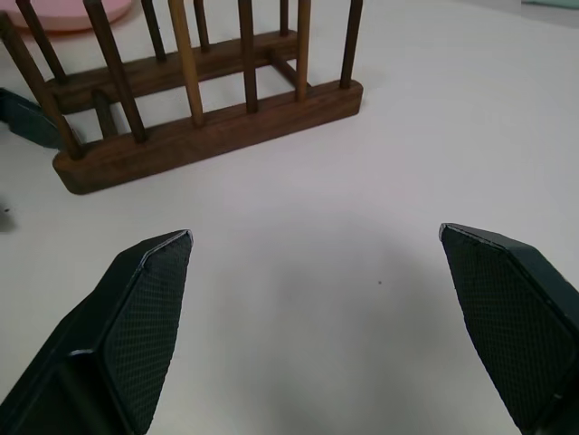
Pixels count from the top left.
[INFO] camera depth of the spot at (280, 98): 254 mm
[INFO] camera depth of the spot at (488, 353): 80 mm
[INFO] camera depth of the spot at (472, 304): 86 mm
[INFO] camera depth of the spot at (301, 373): 148 mm
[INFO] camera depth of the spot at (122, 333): 62 mm
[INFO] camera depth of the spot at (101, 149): 218 mm
